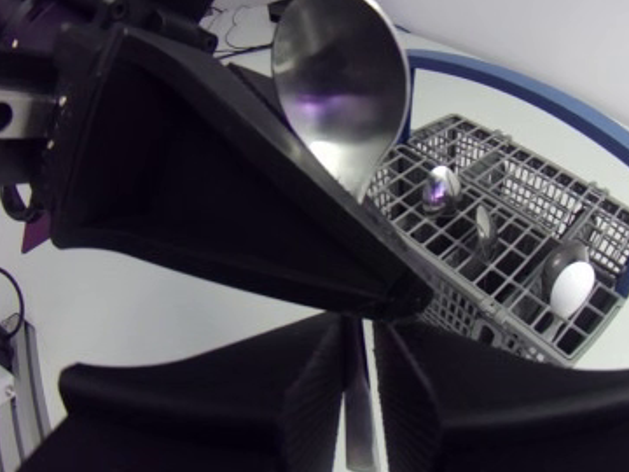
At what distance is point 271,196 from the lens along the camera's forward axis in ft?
0.277

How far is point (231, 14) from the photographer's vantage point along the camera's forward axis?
120.7 centimetres

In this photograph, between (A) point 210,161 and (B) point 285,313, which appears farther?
(B) point 285,313

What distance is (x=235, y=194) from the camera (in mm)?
87

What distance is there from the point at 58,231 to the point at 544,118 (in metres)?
0.631

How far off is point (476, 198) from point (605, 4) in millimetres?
477

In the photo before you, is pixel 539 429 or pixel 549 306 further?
pixel 549 306

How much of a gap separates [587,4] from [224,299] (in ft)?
2.193

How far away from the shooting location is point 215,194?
88 millimetres

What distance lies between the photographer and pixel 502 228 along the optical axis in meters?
0.245

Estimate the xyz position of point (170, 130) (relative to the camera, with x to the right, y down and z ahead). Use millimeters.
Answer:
(-35, -25, 89)

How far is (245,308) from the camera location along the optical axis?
1.277 feet

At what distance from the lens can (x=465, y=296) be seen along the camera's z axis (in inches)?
9.17

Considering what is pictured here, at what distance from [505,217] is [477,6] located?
601mm

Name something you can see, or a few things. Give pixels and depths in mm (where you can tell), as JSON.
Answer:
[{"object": "basket", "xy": [526, 235], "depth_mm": 238}, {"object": "bowl", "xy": [334, 83]}]

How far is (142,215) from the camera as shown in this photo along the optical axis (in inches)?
3.67

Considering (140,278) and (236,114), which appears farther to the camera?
(140,278)

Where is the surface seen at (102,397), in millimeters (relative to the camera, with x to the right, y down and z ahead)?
(-29, 22, 45)
